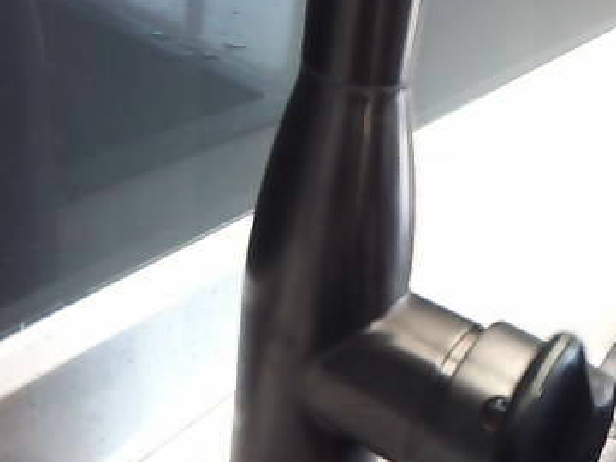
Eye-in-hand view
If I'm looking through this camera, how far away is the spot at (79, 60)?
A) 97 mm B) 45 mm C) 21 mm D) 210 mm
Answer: D
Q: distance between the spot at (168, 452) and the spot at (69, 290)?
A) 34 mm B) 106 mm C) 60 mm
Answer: C
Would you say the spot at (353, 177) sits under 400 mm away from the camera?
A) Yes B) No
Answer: A
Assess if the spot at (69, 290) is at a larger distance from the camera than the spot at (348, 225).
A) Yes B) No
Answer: A
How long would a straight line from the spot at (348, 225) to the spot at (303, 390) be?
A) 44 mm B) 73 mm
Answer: A
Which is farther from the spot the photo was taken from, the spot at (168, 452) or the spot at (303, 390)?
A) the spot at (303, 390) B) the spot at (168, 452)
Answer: B
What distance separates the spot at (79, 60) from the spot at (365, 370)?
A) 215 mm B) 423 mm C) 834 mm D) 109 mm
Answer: D
